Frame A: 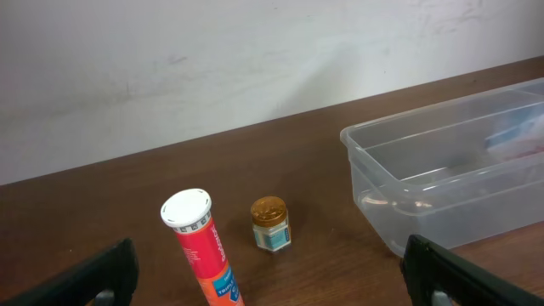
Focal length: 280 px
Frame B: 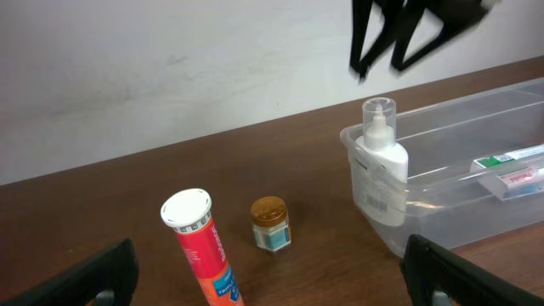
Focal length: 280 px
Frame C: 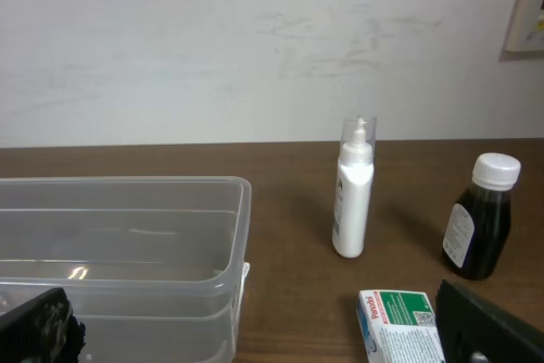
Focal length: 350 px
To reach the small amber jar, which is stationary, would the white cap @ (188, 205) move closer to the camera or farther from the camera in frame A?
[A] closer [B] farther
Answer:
[B]
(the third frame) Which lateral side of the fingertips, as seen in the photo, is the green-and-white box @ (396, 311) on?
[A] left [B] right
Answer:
[B]
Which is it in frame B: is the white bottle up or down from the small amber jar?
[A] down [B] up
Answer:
[B]
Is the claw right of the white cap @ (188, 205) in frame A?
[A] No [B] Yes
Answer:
[B]
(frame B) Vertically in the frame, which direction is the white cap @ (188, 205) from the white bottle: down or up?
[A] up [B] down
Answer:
[B]
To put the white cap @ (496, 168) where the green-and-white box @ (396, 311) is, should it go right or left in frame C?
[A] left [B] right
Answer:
[A]
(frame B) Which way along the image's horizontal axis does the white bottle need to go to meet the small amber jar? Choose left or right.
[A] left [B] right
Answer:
[A]
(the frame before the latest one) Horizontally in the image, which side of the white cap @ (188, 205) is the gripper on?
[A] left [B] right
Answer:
[B]
